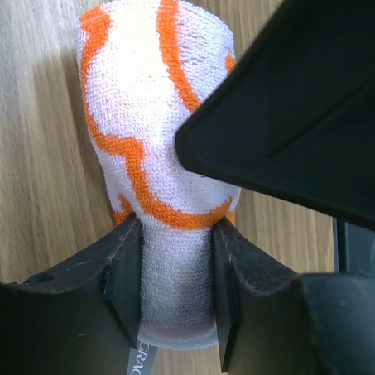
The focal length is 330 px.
Does the end effector have to travel left to line up with the rolled towel at 141,102? Return a boolean. True
